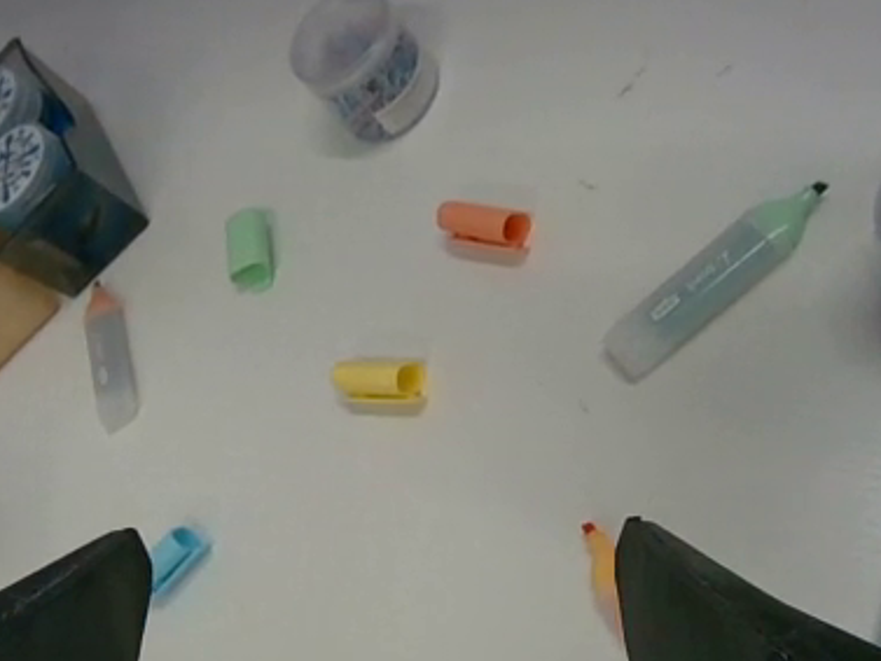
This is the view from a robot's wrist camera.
> Operator check: the orange eraser at pixel (484,225) left or right of TCP? Answer in a sentence.
For the orange eraser at pixel (484,225), it's right.
> What forward distance along the approach axis separates the fingertips from the green eraser at pixel (251,230)? Tell me briefly.
Around 12.5 inches to go.
> Is the green eraser at pixel (251,230) on the gripper's right or left side? Tell me briefly.
Going by the photo, left.
> The blue cap at pixel (183,547) sideways from the fingers: how far? Tell me briefly.
4.1 inches to the left, roughly.
> Give me the depth of the blue cap at pixel (183,547). Tell me briefly.
Close to 17.6 inches.
